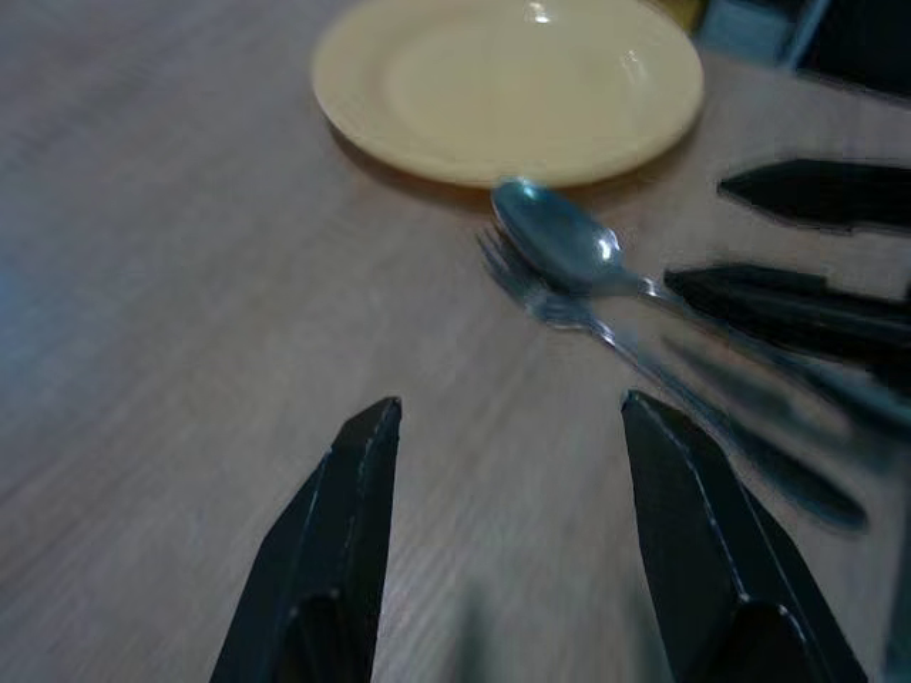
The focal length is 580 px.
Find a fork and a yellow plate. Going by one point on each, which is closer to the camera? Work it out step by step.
Fork: at (564, 312), depth ≈ 22.5 cm
Yellow plate: at (460, 91), depth ≈ 31.1 cm
Depths: 22.5 < 31.1
Closer: fork
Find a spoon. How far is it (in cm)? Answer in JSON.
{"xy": [577, 252], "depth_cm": 23.3}
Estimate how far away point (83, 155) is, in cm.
28.7
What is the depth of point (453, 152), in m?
0.28
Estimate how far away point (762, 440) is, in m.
0.20
